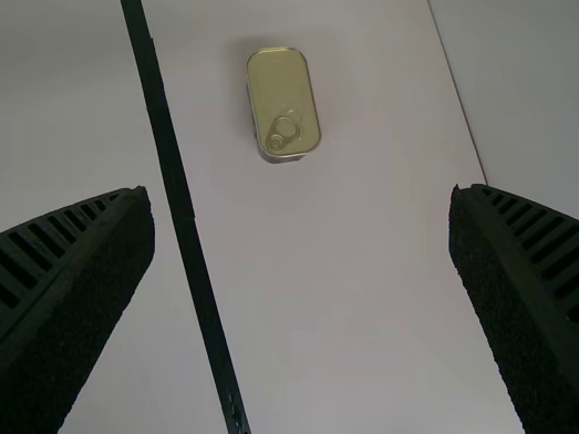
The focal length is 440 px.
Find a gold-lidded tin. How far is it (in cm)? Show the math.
Location: (286, 123)
Edges: (271, 48), (293, 160)
Span in the image = sqrt((293 - 271)^2 + (160 - 48)^2) = 114 px
Actual span ≈ 10.3 cm
Depth = focal length * actual span / span in the image = 440 * 10.3 / 114 = 39.8 cm
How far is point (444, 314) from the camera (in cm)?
43.4
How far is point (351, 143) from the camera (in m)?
0.44
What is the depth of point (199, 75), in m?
0.42
